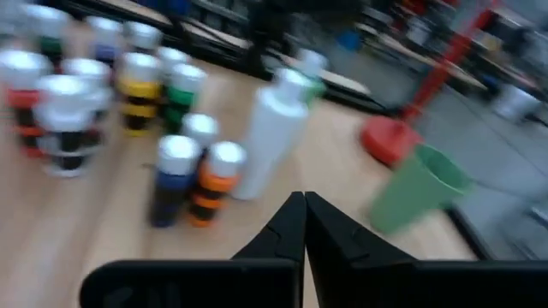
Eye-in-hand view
what depth is point [163, 257] at
In centimetres, please. Reply in plain English.
Answer:
The estimated depth of point [163, 257] from the camera is 25.6 cm.
Does point [153, 245] sit beyond the 48 cm mark from the camera? Yes or no?
Answer:
no
Which is closer: point [314, 103], point [42, 192]? Reply in plain English.
Answer:
Looking at point [314, 103] and point [42, 192], what sits nearer the lens is point [42, 192].
